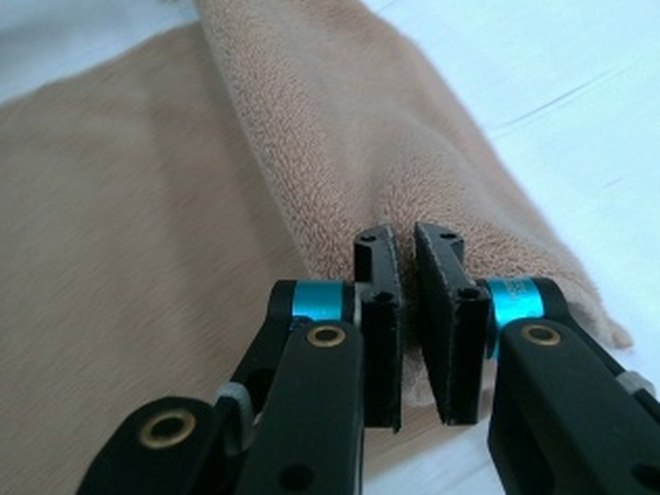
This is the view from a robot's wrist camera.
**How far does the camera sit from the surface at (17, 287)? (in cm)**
I'd say 26.3 cm.

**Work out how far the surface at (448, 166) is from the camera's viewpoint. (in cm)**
Around 17.5 cm.

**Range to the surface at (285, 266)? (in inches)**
9.0 in.

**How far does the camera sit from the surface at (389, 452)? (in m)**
Close to 0.174 m.

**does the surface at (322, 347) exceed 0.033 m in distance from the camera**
Yes

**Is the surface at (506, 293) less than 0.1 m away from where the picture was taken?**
Yes

